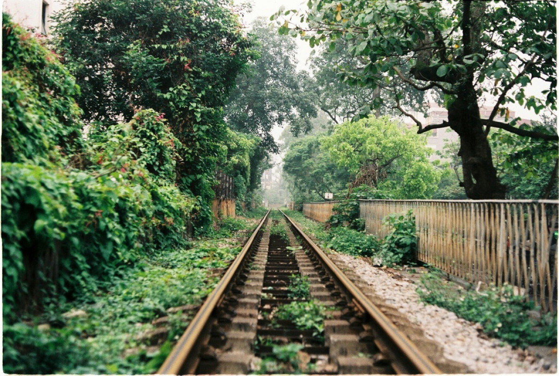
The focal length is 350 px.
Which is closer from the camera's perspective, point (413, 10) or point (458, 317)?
point (458, 317)

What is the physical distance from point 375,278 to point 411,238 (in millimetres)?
2366

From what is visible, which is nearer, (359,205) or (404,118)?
(359,205)

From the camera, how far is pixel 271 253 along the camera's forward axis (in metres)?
8.98

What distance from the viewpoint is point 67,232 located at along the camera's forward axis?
3951 mm

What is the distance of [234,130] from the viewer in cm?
2878

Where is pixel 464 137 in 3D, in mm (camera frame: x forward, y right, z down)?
(8047, 4224, -1153)

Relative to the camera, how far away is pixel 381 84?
27.6 ft

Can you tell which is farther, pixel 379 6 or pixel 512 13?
pixel 512 13

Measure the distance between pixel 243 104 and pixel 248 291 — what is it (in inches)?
1014

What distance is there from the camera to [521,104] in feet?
22.9

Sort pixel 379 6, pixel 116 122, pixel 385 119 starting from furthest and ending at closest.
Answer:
1. pixel 385 119
2. pixel 116 122
3. pixel 379 6

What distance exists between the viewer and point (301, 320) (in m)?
3.84

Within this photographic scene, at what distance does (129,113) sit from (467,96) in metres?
9.41

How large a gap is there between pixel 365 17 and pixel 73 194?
4.81 m

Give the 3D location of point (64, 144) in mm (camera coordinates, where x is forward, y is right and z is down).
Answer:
(6012, -3668, -749)

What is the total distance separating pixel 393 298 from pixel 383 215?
586 cm

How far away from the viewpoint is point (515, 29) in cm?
764

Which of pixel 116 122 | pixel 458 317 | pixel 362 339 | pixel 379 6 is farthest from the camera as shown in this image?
pixel 116 122

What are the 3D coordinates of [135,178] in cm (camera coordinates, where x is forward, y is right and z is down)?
(643, -262, -17)

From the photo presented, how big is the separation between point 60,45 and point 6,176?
9078 mm

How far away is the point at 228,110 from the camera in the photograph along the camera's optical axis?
1121 inches

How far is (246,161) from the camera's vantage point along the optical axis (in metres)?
25.2
